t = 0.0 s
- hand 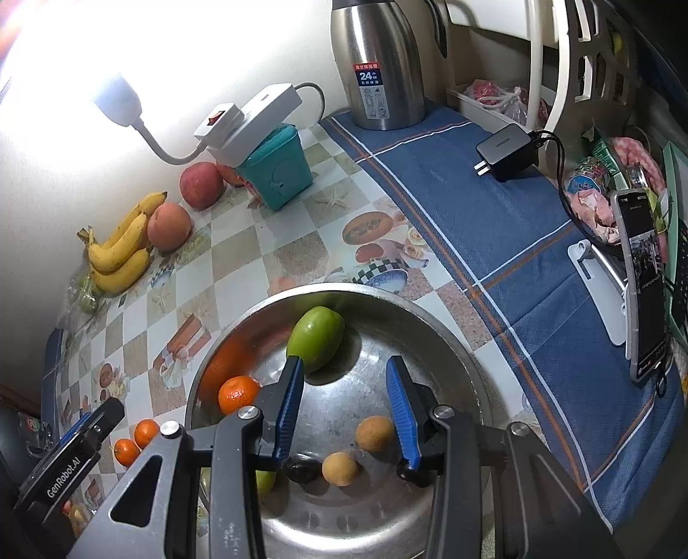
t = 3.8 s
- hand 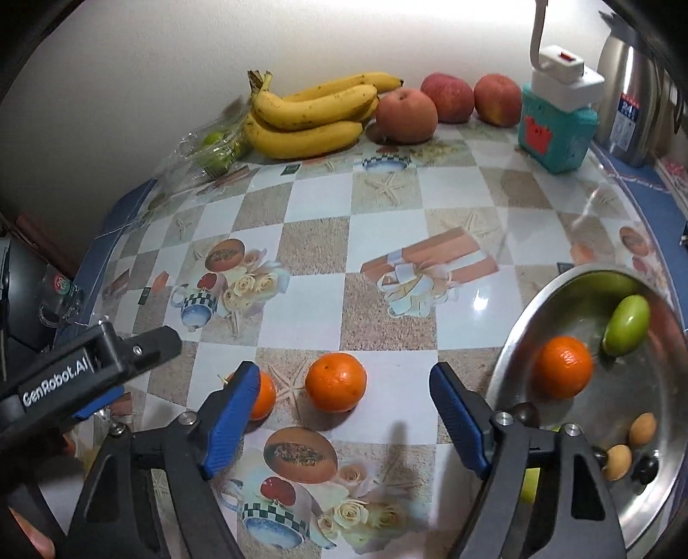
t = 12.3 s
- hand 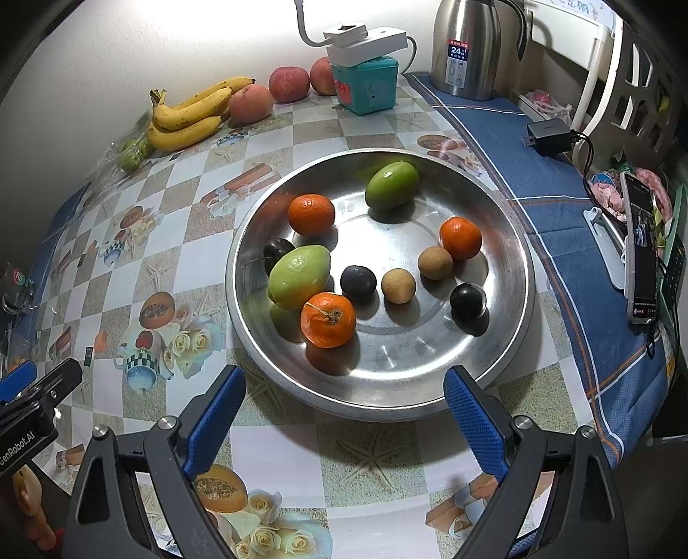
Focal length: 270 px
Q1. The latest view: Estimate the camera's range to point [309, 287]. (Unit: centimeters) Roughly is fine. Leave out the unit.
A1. 18

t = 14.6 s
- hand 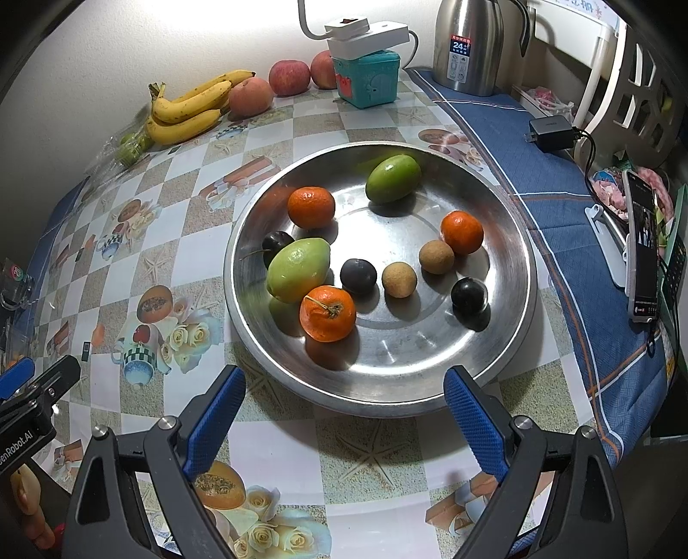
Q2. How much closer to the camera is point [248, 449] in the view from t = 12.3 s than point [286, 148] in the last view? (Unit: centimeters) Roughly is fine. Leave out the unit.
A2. 12

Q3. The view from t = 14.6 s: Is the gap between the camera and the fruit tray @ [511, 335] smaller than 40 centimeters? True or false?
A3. True

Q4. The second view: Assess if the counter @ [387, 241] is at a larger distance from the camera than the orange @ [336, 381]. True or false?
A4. True

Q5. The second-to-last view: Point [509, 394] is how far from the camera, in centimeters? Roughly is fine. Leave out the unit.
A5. 16

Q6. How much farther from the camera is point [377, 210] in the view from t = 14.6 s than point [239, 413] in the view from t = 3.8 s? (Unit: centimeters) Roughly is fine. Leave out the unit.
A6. 15

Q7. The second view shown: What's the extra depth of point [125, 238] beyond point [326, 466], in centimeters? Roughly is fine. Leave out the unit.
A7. 21

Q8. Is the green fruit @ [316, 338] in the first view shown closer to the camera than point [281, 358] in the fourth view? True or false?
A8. False

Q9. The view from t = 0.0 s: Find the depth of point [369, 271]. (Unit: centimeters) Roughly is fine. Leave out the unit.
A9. 24

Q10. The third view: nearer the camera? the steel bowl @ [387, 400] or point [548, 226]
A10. steel bowl @ [387, 400]

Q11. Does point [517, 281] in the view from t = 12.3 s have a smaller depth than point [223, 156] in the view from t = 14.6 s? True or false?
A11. True

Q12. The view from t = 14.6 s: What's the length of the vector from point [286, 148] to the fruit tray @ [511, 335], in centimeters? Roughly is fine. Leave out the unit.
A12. 31

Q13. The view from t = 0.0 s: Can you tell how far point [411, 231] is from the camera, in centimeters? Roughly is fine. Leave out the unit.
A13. 25

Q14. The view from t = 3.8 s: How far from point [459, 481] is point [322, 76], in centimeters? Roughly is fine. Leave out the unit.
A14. 50

